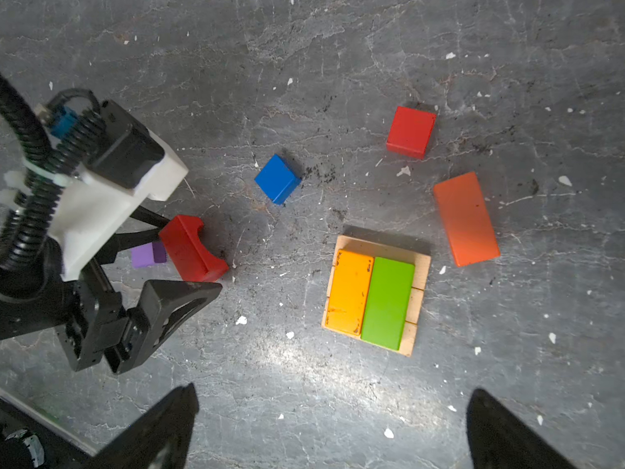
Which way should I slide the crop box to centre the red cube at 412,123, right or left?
Right.
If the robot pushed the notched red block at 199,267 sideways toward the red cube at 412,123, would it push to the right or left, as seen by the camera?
Right.
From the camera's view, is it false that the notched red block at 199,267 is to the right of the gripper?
Yes.
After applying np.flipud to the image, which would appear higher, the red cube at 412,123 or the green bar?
The green bar.
